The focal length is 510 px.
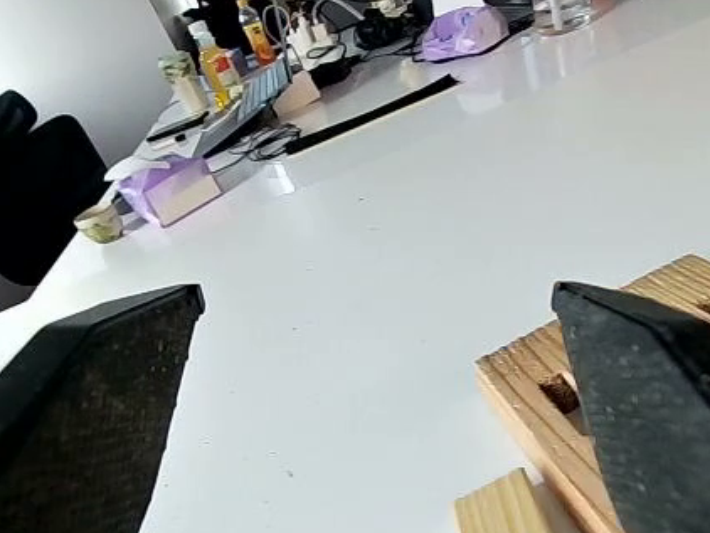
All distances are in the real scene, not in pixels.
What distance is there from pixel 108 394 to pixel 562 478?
6.41 inches

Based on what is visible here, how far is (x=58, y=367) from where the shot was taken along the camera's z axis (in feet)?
0.205

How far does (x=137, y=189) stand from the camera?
27.61 inches

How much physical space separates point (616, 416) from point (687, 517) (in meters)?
0.017

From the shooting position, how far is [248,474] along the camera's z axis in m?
0.288

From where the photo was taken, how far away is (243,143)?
94.5 cm

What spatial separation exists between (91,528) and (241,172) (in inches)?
31.56

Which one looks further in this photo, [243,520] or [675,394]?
[243,520]

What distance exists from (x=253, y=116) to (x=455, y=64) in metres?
0.375

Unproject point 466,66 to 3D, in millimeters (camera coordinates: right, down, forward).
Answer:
(191, -342, 868)

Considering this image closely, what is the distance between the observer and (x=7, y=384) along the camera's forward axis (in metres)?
0.061

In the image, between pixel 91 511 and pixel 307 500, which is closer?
pixel 91 511

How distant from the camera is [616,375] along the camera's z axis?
0.075 m

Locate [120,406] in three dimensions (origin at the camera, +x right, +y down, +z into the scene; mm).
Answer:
(-32, 19, 71)

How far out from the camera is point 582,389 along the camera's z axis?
8.8 cm

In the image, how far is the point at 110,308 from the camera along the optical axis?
7.9 cm

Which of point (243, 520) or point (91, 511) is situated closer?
point (91, 511)

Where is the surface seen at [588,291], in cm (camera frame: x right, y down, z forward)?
(4.1, 0.4, 8.9)

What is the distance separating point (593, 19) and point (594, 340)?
37.09 inches

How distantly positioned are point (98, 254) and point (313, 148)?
35.3 cm

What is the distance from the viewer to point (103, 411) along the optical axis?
6.7 centimetres
